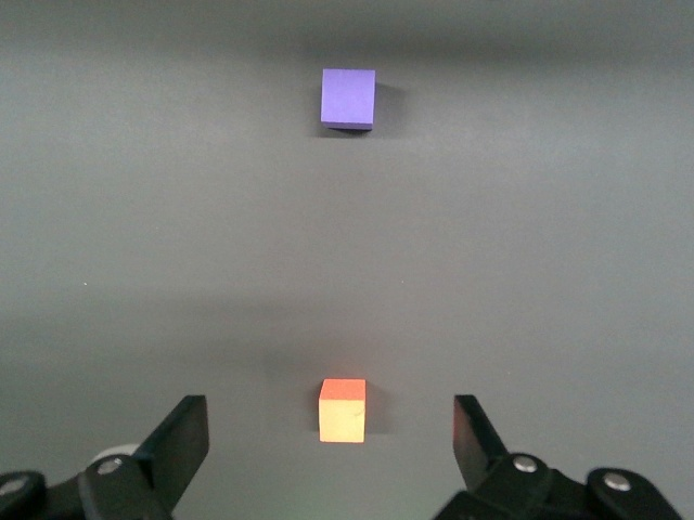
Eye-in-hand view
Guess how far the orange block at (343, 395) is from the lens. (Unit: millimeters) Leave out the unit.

576

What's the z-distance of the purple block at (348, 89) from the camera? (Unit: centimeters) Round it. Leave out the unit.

49

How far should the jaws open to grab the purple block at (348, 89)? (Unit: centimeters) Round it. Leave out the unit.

6

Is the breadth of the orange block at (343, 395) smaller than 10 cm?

yes

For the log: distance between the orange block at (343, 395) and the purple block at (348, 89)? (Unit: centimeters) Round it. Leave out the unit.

40

